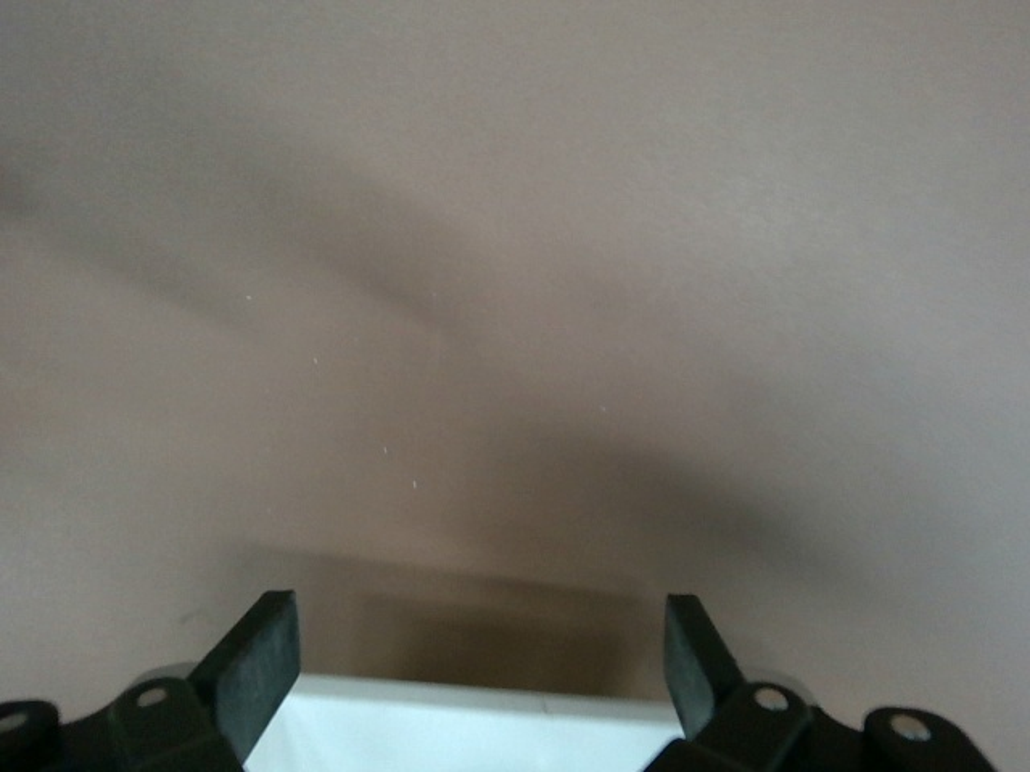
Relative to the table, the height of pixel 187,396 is 0.000 m.
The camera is 0.285 m above the table.
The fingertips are 0.163 m off the table.
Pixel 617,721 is 0.075 m above the table.
